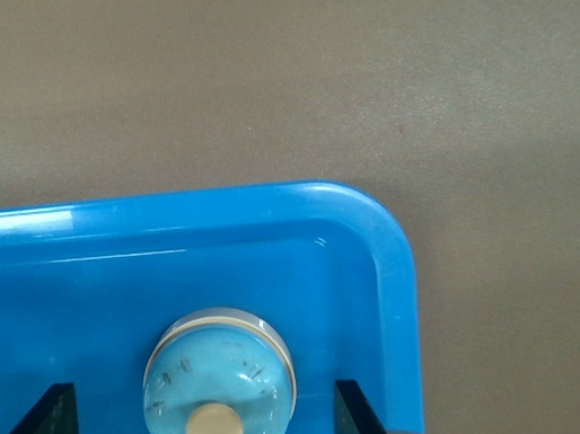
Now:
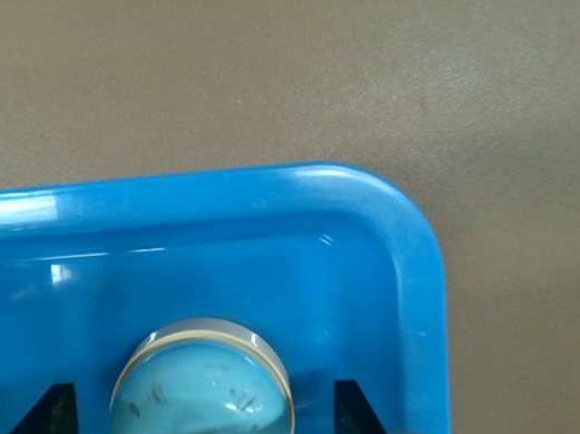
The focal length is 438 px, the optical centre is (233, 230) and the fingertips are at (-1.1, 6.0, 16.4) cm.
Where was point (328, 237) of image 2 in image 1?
[323, 240]
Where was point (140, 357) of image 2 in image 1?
[169, 339]
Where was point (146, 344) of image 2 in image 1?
[172, 329]
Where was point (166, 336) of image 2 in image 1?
[189, 321]
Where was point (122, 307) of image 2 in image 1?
[151, 298]
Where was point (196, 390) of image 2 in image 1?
[215, 363]
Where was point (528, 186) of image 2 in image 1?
[490, 197]
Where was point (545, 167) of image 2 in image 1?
[504, 181]
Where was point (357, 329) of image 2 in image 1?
[346, 319]
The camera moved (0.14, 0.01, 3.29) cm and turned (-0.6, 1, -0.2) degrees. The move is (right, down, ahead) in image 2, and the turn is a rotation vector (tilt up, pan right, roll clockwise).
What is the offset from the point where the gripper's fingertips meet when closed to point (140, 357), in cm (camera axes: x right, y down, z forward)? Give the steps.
Match in image 1: (169, 339)
Lens distortion: small
Without the rotation = (169, 339) rotated by (0.6, -1, 0.2) degrees = (161, 334)
Shift in y = 334 - 357 = -23 px
Pixels from centre = 334 - 230 = 104 px
Depth = (focal length × move down - pixels from centre × move ahead) / shift = (438 × 0.01 - 104 × 3.29) / (-23) = (4.38 - 342.16) / (-23) = -337.78 / (-23) = 14.7 cm
Right of the camera = (x - centre x) × depth / focal length = (140 - 233) × 14.7 / 438 = -3.1 cm
Down from the camera = (y - centre y) × depth / focal length = (357 - 230) × 14.7 / 438 = 4.3 cm
Offset = (right, down, depth) - fingertips = (-3.1, 4.3, 14.7) - (-1.1, 6.0, 16.4) = (-2.0, -1.7, -1.7) cm
Would the fingertips close on that exact spot? no
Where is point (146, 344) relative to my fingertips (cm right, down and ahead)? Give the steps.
Match in image 1: (172, 329)
Lens distortion: small
Without the rotation = (172, 329) rotated by (0.6, -1, 0.2) degrees = (164, 324)
Shift in y = 324 - 344 = -20 px
Pixels from centre = 324 - 230 = 94 px
Depth = (focal length × move down - pixels from centre × move ahead) / shift = (438 × 0.01 - 94 × 3.29) / (-20) = (4.38 - 309.26) / (-20) = -304.88 / (-20) = 15.2 cm
Right of the camera = (x - centre x) × depth / focal length = (146 - 233) × 15.2 / 438 = -3.0 cm
Down from the camera = (y - centre y) × depth / focal length = (344 - 230) × 15.2 / 438 = 4.0 cm
Offset = (right, down, depth) - fingertips = (-3.0, 4.0, 15.2) - (-1.1, 6.0, 16.4) = (-1.9, -2.0, -1.2) cm
Would the fingertips close on that exact spot? no
